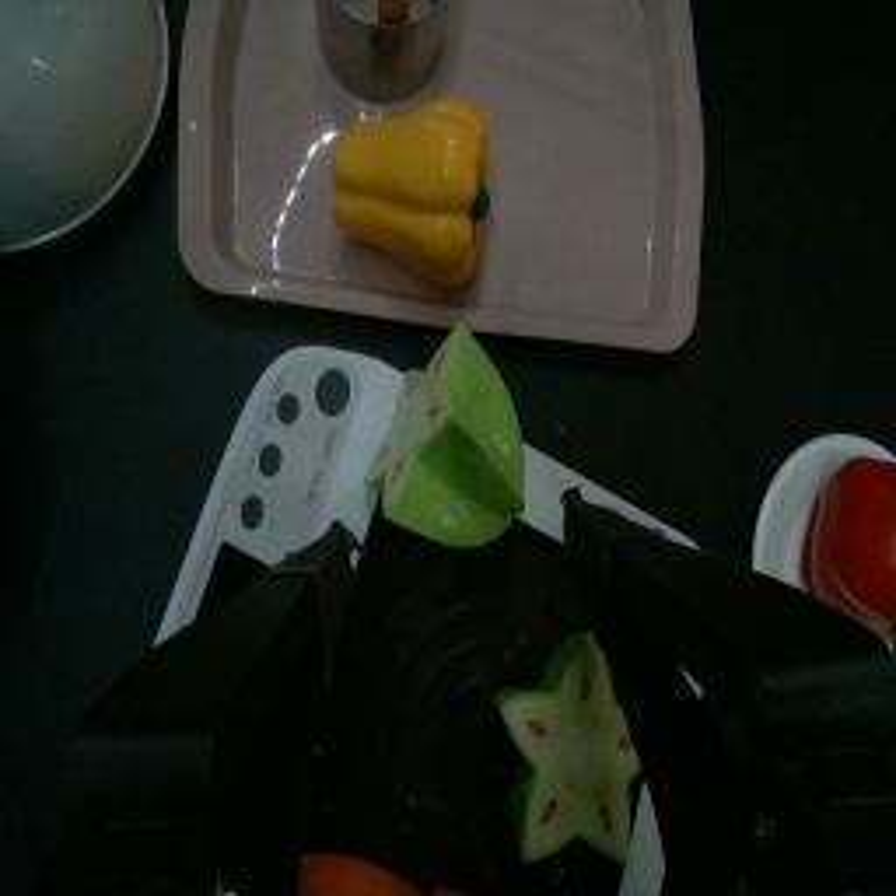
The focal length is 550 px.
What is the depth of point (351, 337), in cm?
23.7
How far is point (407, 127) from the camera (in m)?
0.206
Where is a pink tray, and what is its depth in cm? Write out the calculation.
Location: (593, 106)
Endpoints: (180, 175), (701, 175)
Apparent size = 701 − 180 = 521 px
Real size ≈ 23.5 cm
Depth = focal length × real size / apparent size = 550 × 23.5 / 521 = 24.8 cm
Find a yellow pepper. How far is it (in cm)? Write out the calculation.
Location: (411, 187)
Endpoints: (337, 192), (484, 192)
Apparent size = 484 − 337 = 147 px
Real size ≈ 5.8 cm
Depth = focal length × real size / apparent size = 550 × 5.8 / 147 = 21.7 cm
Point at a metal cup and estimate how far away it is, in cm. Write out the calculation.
Location: (379, 54)
Endpoints: (323, 50), (439, 50)
Apparent size = 439 − 323 = 116 px
Real size ≈ 5.0 cm
Depth = focal length × real size / apparent size = 550 × 5.0 / 116 = 23.7 cm
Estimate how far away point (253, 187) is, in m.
0.236
